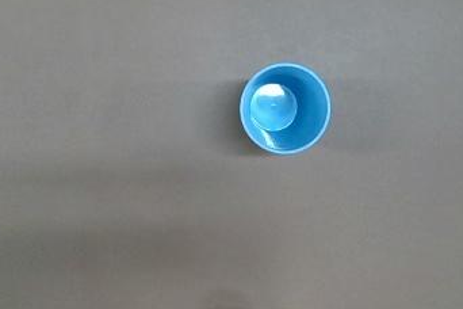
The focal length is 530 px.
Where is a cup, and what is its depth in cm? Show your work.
Position in the image: (284, 100)
Opposite edges: (240, 109), (329, 109)
Span in pixels = 329 - 240 = 89 px
True span ≈ 9.3 cm
Depth = focal length * true span / span in pixels = 530 * 9.3 / 89 = 55.4 cm
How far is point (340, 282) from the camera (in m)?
0.599
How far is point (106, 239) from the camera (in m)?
0.596
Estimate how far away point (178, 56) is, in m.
0.578
